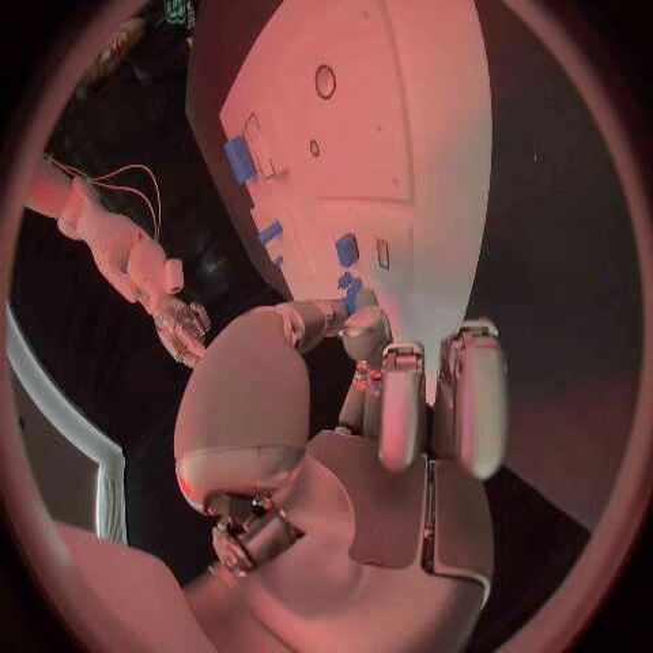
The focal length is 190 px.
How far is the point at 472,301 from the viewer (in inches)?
4.46

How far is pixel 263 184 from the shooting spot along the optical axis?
0.253 meters

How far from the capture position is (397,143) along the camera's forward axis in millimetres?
89

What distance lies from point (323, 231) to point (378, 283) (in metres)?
0.083

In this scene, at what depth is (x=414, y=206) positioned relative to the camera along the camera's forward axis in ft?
0.366

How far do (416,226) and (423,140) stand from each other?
0.164ft

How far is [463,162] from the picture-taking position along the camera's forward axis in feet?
0.234

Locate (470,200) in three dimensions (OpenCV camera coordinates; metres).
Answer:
(0.085, -0.060, 0.081)

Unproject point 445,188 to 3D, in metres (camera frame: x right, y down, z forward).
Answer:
(0.073, -0.069, 0.088)

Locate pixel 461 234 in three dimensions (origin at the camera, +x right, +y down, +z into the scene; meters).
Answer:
(0.088, -0.048, 0.096)

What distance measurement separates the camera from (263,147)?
0.549ft

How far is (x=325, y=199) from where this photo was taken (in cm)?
17.2

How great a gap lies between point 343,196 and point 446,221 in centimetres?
9.0

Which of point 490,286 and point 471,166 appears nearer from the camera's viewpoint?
point 471,166

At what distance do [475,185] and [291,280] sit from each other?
37.5 centimetres

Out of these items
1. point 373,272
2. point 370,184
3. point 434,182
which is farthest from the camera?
point 373,272

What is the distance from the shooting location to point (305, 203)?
201mm

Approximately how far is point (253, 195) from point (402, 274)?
12.02 inches

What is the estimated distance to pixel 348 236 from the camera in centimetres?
16.7

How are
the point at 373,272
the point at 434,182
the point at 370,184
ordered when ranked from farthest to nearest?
the point at 373,272, the point at 370,184, the point at 434,182

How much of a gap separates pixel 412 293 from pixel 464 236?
0.221 ft

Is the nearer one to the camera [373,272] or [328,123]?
[328,123]
